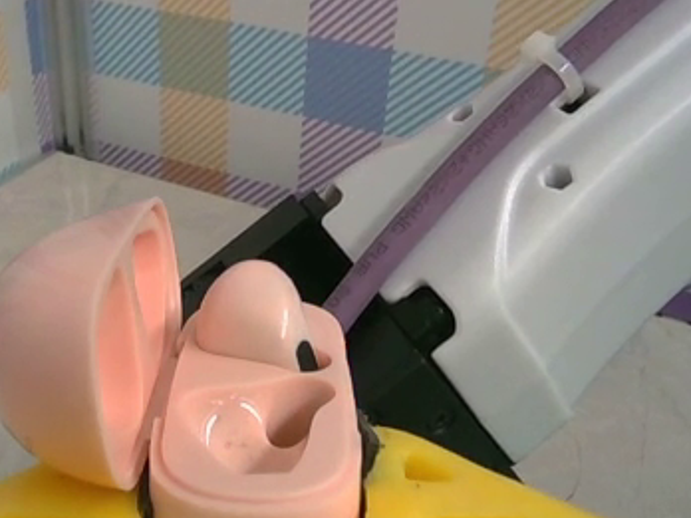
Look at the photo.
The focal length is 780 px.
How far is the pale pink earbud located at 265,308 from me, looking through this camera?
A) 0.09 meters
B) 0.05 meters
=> A)
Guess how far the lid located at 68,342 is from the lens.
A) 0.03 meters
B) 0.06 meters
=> B)
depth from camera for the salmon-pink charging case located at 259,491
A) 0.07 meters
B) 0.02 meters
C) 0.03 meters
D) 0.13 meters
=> A)
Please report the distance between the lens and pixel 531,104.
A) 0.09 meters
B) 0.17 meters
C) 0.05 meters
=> B)
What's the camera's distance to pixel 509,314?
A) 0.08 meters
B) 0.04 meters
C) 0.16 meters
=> C)
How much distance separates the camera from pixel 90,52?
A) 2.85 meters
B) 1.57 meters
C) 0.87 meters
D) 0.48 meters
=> C)
